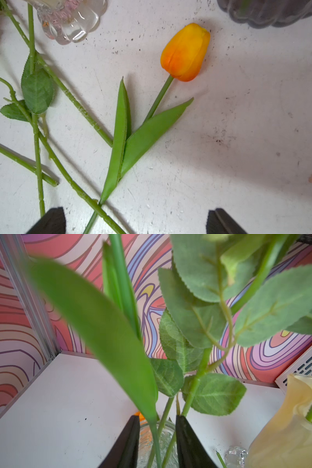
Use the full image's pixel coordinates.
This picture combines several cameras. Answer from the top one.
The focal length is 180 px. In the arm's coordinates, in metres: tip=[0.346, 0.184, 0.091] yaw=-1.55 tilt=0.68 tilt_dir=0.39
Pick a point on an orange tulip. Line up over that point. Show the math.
Orange tulip: at (185, 52)
Where the gripper would land: (166, 186)
Offset right in the picture: about 0.023 m
Offset up in the picture: about 0.106 m
Picture right, in the arm's axes = (cos(yaw), sin(yaw)) = (cos(-1.55), sin(-1.55)) = (0.021, -1.000)
Picture up, in the arm's axes = (-sin(yaw), cos(yaw)) = (1.000, 0.021)
Move = offset right * picture right + offset up * picture up = 0.023 * (0.021, -1.000) + 0.106 * (1.000, 0.021) = (0.106, -0.021) m
New position = tip + move = (0.346, 0.184) + (0.106, -0.021) = (0.452, 0.163) m
Length of the move = sqrt(0.106^2 + (-0.021)^2) = 0.108 m
Lined up already (within 0.02 m)? 0.108 >= 0.02, so no
